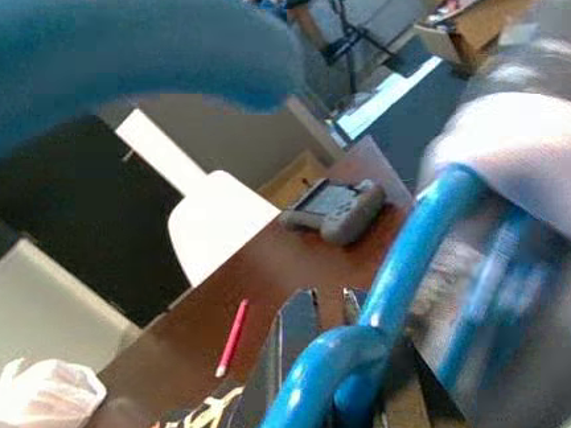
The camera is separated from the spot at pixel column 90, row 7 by 7 centimeters.
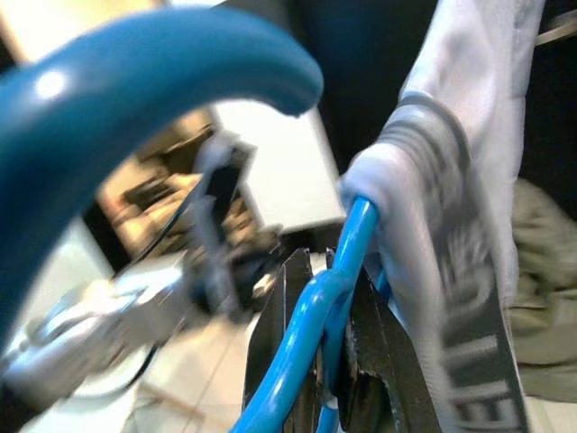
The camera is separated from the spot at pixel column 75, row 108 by 6 centimeters.
